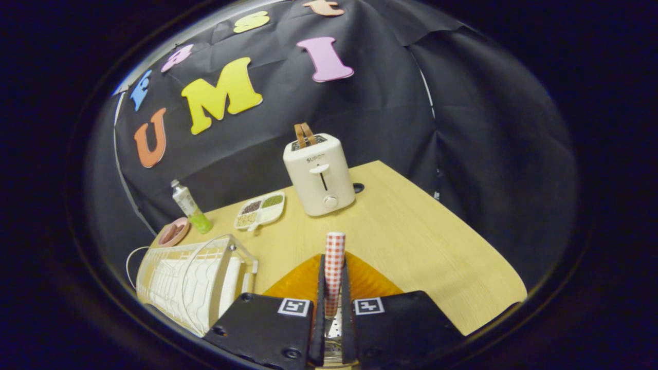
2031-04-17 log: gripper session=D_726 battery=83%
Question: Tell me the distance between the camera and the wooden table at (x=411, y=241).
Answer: 23.2 centimetres

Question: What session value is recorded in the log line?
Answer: The recorded session value is D_726.

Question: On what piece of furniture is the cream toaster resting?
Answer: A wooden table

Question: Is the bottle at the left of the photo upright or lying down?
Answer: Upright

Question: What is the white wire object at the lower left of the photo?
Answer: A wire dish rack

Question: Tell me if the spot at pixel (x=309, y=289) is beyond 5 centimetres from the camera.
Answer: yep

